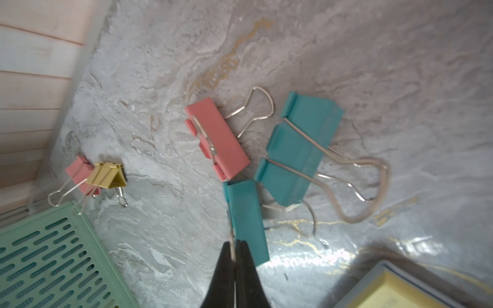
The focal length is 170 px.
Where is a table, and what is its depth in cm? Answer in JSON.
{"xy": [347, 53], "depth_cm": 8.2}
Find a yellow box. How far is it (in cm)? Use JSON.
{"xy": [394, 290], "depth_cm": 8.5}
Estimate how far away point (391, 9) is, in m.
0.072
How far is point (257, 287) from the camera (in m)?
0.062
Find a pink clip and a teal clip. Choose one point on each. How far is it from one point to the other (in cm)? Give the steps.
Pink clip: at (217, 138), depth ≈ 11.1 cm
Teal clip: at (248, 221), depth ≈ 11.2 cm
Offset in the image plane ≈ 5.4 cm
Depth offset = 11.2 - 11.1 = 0.1 cm
Straight-line distance = sqrt(offset in the image plane^2 + depth offset^2) = sqrt(5.4^2 + 0.1^2) = 5.4 cm
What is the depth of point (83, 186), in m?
0.226
